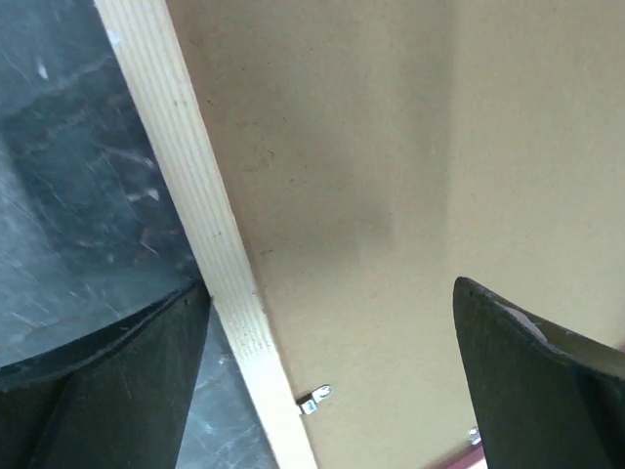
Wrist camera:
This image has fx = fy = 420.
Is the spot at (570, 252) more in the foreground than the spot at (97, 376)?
nope
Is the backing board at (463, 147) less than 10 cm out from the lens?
nope
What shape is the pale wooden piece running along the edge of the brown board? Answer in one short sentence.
It is a long, narrow, straight strip.
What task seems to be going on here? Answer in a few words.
Handling a framed board
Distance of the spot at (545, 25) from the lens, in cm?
16.2 cm
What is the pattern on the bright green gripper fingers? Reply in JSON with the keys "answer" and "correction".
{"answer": null, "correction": "The gripper fingers are black, not bright green, and they have no obvious pattern."}
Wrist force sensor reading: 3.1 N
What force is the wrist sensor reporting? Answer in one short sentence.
The wrist force sensor reads 3.1 N.
